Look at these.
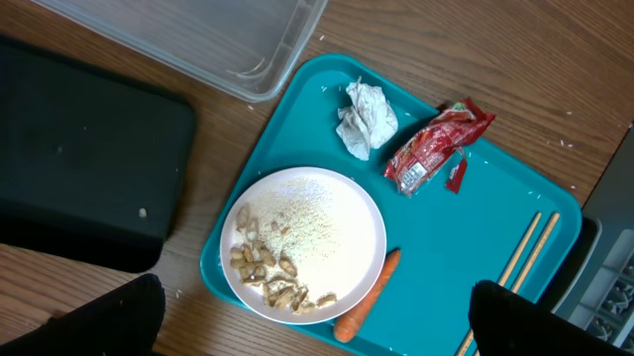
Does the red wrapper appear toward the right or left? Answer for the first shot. right
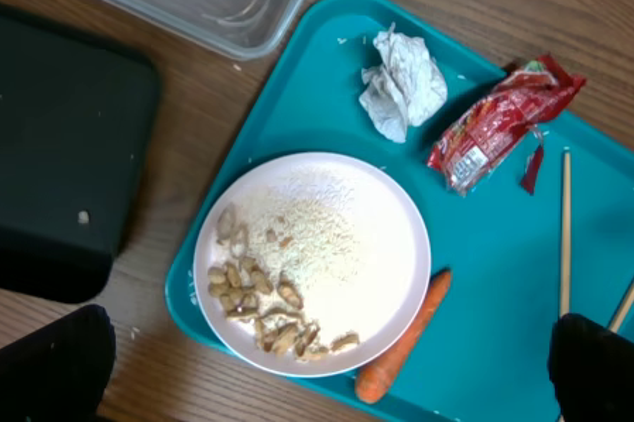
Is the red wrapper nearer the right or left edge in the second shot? right
